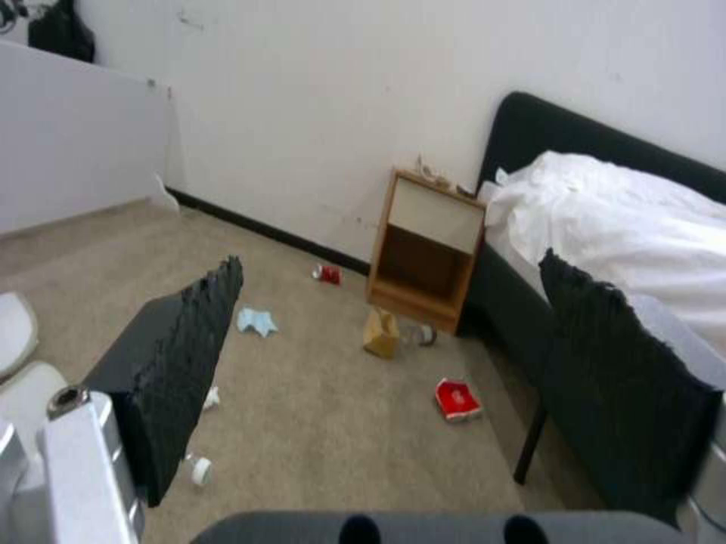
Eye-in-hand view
<question>The spot at pixel (600, 54): how much farther than the spot at pixel (72, 85), in centimeters?</question>
<answer>44.6 cm</answer>
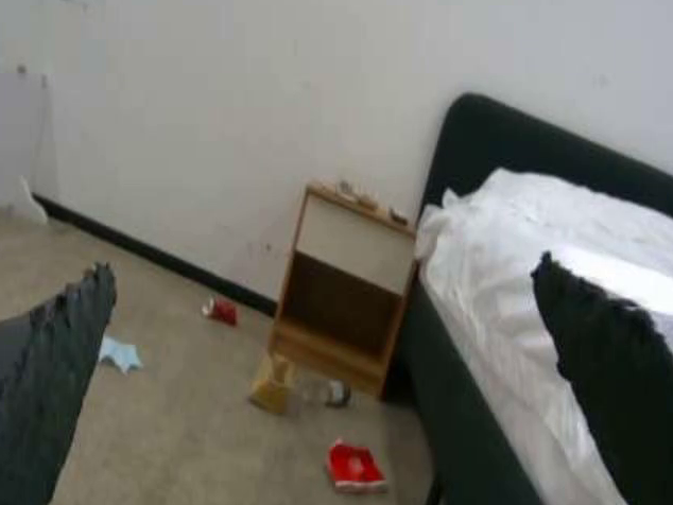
<question>The spot at pixel (116, 14): how much farther than the spot at pixel (561, 412), in centimeters?</question>
<answer>129.6 cm</answer>
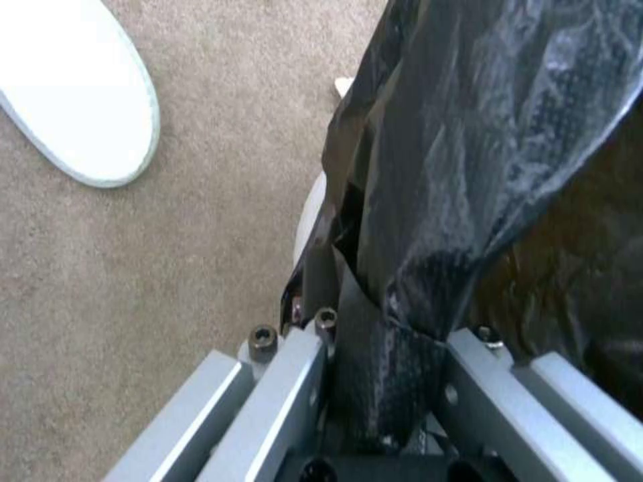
<question>The spot at pixel (51, 134): how much farther than the spot at pixel (345, 343), in centimeters?</question>
<answer>19.5 cm</answer>
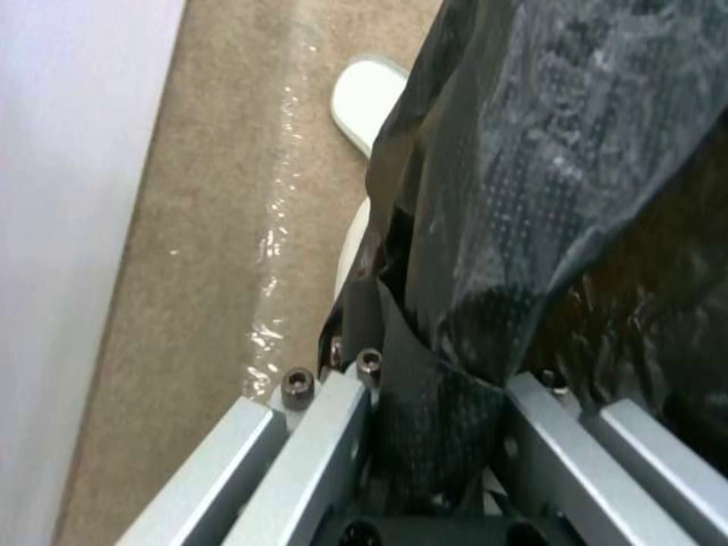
<question>The spot at pixel (59, 105): how much farther than the spot at pixel (509, 295), in centimeters?</question>
<answer>21.2 cm</answer>
